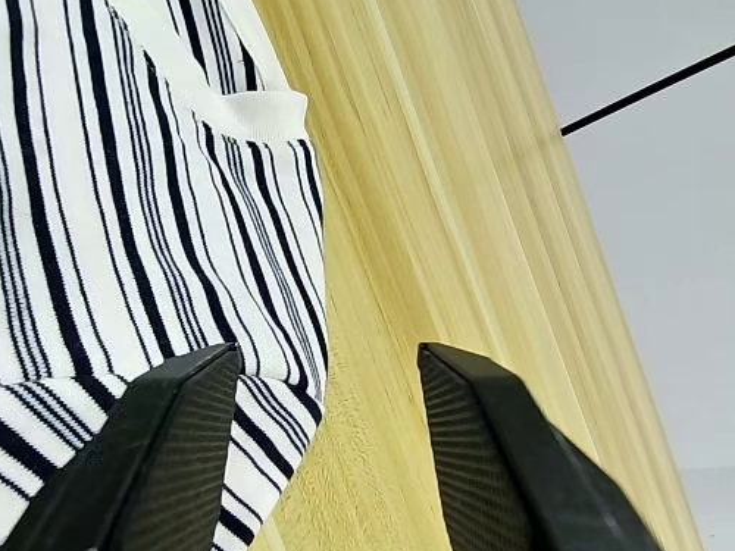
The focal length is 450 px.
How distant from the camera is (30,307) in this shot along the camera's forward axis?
9.5cm

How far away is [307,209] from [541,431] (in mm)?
148

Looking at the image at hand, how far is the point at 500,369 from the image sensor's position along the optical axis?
7.6 centimetres

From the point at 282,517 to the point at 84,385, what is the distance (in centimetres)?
7.1

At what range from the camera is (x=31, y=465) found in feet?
0.273

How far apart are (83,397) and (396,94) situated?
0.255 metres

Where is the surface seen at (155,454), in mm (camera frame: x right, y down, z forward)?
(-29, 24, 57)

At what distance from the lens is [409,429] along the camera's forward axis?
19.6 cm

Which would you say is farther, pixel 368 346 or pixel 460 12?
pixel 460 12

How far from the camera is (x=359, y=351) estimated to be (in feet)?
0.613

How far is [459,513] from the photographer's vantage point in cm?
7.6

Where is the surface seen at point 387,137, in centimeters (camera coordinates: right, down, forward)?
(1.1, -7.9, 26.9)

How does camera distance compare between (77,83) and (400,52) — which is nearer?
(77,83)

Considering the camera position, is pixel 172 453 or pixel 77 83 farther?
pixel 77 83

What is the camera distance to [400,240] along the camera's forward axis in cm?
24.5

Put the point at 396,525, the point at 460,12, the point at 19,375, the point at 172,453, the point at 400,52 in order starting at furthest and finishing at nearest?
the point at 460,12, the point at 400,52, the point at 396,525, the point at 19,375, the point at 172,453

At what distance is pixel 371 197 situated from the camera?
23.5 centimetres

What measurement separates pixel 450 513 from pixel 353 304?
4.69 inches

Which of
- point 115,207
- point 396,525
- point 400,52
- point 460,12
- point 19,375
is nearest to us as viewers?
point 19,375

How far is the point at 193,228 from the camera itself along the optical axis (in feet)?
0.464

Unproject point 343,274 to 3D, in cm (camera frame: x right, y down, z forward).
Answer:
(-1.1, 0.0, 19.7)

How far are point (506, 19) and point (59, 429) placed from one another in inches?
28.37
